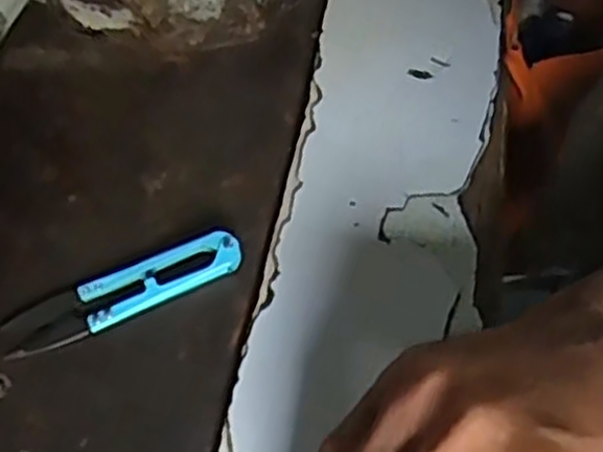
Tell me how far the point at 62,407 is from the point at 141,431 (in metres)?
0.035

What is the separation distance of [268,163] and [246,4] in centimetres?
9.3

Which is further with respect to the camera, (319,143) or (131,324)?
(319,143)

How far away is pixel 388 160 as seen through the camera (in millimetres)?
388

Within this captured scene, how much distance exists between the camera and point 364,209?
37.5 cm

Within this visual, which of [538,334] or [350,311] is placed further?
[350,311]

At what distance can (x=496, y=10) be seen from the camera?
44.9 centimetres

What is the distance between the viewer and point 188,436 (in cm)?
32.6

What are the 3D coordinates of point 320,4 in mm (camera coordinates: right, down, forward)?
(11, -125, 458)

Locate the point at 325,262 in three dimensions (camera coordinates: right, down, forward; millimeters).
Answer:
(11, 15, 360)

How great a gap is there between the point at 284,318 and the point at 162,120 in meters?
0.135

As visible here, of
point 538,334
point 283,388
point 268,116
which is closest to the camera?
point 538,334

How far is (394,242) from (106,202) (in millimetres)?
140

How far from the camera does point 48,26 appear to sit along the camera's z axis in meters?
0.467

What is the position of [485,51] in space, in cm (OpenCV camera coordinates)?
(9.9, -9.4, 43.2)

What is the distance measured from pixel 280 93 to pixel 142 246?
10.9cm

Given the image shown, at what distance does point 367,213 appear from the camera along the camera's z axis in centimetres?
37.4

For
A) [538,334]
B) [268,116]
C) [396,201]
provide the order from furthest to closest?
1. [268,116]
2. [396,201]
3. [538,334]

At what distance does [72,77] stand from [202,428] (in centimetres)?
21.2

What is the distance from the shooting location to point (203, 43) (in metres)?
0.453

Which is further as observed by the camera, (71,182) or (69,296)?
(71,182)

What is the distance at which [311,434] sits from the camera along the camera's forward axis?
32.2 cm

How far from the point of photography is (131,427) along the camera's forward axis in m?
0.332
